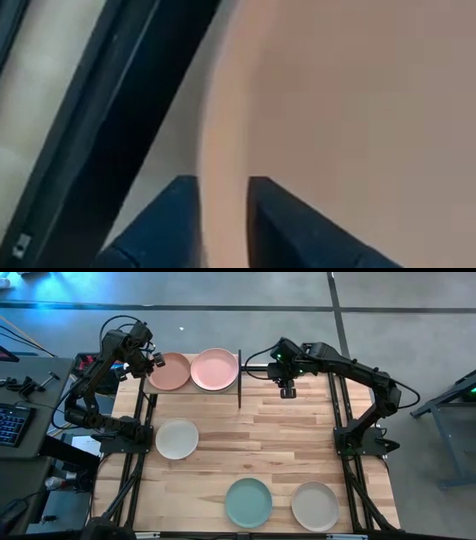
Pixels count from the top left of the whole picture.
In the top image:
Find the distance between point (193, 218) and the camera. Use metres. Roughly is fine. 0.09 m
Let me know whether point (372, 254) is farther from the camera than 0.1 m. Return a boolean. False
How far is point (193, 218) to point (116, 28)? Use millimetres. 202 mm
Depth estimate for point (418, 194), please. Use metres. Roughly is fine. 0.15 m
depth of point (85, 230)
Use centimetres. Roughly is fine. 30 cm
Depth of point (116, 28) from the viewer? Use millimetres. 270 mm
